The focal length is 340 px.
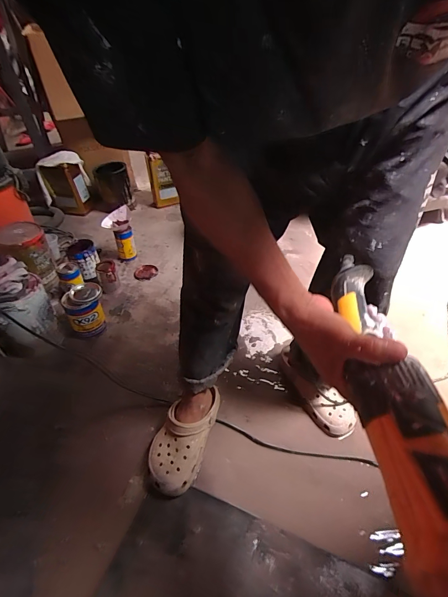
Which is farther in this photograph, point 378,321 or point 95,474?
point 95,474

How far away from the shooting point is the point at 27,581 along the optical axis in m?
0.602

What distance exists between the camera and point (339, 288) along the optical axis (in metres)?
0.402

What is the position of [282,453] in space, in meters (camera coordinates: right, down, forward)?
(0.141, 0.372, 0.808)

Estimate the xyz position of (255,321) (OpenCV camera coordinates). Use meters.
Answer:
(0.101, 0.074, 1.090)

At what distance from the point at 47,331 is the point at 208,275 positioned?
2.103ft

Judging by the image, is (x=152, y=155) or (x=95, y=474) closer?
(x=95, y=474)

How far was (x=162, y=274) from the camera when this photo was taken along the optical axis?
130.1 centimetres

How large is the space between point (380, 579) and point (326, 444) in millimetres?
261

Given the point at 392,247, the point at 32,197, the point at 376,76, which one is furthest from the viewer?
the point at 32,197

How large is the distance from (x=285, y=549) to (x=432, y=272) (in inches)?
50.94

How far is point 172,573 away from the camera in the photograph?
2.051ft

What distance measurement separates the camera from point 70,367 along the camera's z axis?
3.377 feet

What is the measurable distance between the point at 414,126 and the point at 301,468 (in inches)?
28.02

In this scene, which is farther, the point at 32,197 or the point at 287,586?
the point at 32,197

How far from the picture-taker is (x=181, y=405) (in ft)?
2.611

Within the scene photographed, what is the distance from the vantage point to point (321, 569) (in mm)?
625

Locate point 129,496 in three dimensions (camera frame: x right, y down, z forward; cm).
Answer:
(-19.8, 41.6, 70.8)

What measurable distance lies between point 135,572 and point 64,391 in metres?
0.532

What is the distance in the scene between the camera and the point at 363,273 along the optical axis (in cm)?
40.5

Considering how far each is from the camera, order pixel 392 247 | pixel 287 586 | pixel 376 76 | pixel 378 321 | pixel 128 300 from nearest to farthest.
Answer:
pixel 376 76 → pixel 378 321 → pixel 392 247 → pixel 287 586 → pixel 128 300

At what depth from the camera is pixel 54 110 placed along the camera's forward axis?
1.501 meters

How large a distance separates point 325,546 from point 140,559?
36.0 centimetres
